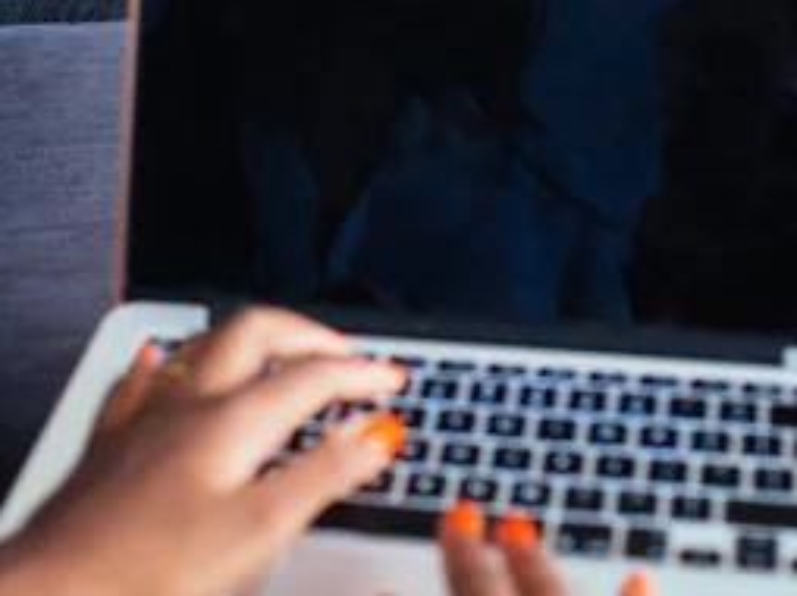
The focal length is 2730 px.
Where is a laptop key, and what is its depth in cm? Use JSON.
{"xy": [378, 519], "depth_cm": 97.6}
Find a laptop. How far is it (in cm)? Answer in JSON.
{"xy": [541, 230], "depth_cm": 105.8}
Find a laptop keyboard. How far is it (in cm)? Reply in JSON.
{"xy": [610, 462], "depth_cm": 100.1}
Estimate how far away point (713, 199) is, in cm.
104.9
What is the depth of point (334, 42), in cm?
106.3
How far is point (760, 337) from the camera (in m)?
1.05
